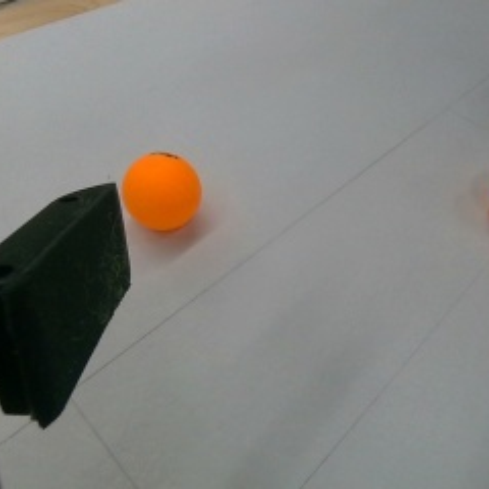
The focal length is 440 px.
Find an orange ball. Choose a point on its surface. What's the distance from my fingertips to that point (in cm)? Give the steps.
Where the fingertips would meet: at (306, 225), depth ≈ 10.8 cm
Orange ball: at (161, 190), depth ≈ 21.3 cm
Forward = object depth - fingertip depth = 21.3 - 10.8 = 10.5 cm
Right of the fingertips ≈ -6.5 cm
Down from the fingertips ≈ -2.2 cm
Straight-line distance = √(forward² + right² + down²) = √(10.5² + (-6.5)² + (-2.2)²) = 12.5 cm
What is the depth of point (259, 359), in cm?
19.6
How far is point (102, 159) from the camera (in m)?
0.271
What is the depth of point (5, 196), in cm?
24.6
